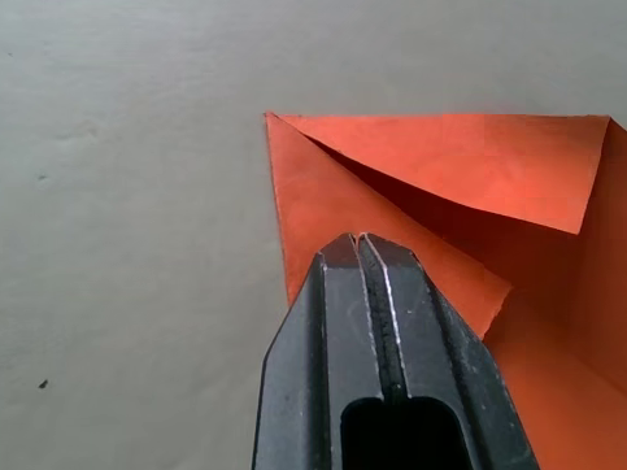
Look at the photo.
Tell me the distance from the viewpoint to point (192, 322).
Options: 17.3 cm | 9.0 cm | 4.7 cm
9.0 cm
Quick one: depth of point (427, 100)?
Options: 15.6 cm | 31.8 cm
15.6 cm
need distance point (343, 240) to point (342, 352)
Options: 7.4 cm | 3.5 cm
3.5 cm
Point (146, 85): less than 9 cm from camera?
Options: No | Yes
No
